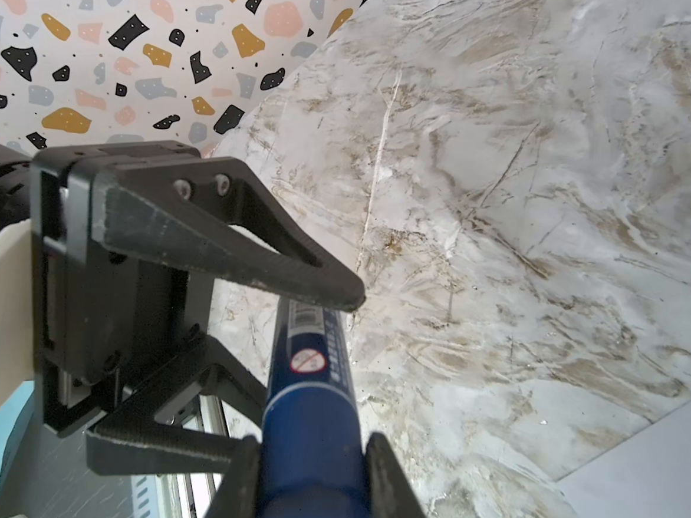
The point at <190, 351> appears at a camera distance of 17.7 centimeters.
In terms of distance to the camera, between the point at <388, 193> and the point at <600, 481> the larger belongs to the point at <388, 193>.
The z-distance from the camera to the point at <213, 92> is 61.7 centimeters.
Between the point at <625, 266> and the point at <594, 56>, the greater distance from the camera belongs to the point at <594, 56>.
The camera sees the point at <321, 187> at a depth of 47.3 centimeters.
